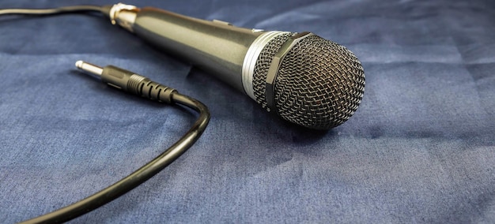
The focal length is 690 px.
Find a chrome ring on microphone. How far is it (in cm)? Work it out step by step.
Pixel: (254, 58)
Edge pixels: (244, 91), (266, 31)
Size in pixels = sqrt((266 - 244)^2 + (91 - 31)^2) = 64 px
Real size ≈ 4.0 cm
Depth = focal length * real size / size in pixels = 690 * 4.0 / 64 = 43.1 cm
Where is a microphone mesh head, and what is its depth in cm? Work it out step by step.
Pixel: (311, 82)
Edge pixels: (255, 65), (362, 96)
Size in pixels = sqrt((362 - 255)^2 + (96 - 65)^2) = 111 px
Real size ≈ 6.4 cm
Depth = focal length * real size / size in pixels = 690 * 6.4 / 111 = 39.8 cm
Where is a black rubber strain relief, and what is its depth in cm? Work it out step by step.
Pixel: (156, 91)
Edge pixels: (140, 85), (171, 96)
Size in pixels = sqrt((171 - 140)^2 + (96 - 85)^2) = 33 px
Real size ≈ 2.1 cm
Depth = focal length * real size / size in pixels = 690 * 2.1 / 33 = 43.9 cm
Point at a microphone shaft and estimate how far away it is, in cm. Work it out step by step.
Pixel: (198, 42)
Edge pixels: (135, 18), (243, 57)
Size in pixels = sqrt((243 - 135)^2 + (57 - 18)^2) = 115 px
Real size ≈ 7.8 cm
Depth = focal length * real size / size in pixels = 690 * 7.8 / 115 = 46.8 cm
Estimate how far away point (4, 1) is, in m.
0.603
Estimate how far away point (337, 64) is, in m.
0.393
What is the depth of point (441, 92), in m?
0.466
